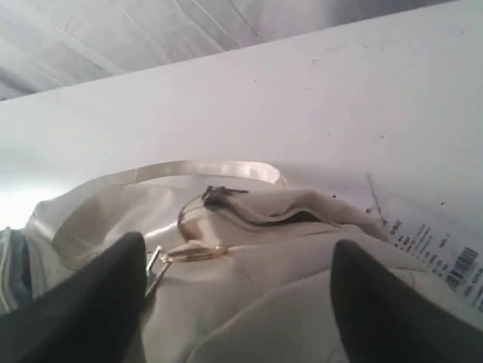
Prompt: Which side would I find the barcode label located at x=458, y=274 on relative to my fingers, left or right?
Response: right

Prompt: How far forward of the tool tip is the barcode label located at x=458, y=274, along the tool axis (mm)? Leave out the unit.
Response: 105

